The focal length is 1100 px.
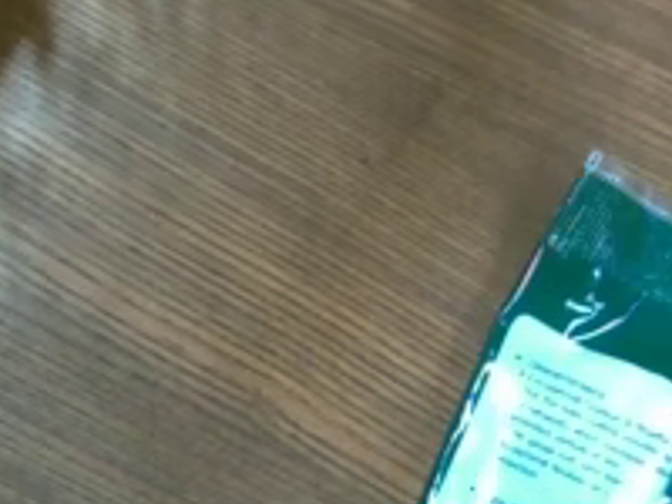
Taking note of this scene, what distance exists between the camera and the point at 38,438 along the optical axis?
0.271 metres

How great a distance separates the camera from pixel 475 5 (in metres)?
0.296

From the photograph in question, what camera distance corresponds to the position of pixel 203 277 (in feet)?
0.918

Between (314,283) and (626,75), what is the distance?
10.1 centimetres

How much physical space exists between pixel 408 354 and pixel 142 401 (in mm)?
69

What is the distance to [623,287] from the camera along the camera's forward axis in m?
0.283

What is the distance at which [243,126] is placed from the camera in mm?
285

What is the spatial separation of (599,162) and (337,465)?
105mm

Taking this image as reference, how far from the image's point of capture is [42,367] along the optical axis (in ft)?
0.896

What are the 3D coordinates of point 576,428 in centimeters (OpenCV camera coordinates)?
(5.8, 4.3, 27.3)

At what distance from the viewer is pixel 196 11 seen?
28.7 cm

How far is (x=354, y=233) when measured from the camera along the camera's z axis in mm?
285

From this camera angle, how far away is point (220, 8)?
0.288 m

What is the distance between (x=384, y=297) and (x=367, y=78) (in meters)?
0.058

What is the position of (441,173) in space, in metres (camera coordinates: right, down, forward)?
(0.027, -0.021, 0.289)

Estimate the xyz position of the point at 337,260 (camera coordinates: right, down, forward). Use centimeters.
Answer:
(0.0, 0.2, 28.4)

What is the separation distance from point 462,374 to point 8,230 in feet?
0.402

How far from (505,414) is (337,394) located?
1.66 inches

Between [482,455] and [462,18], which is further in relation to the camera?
[462,18]
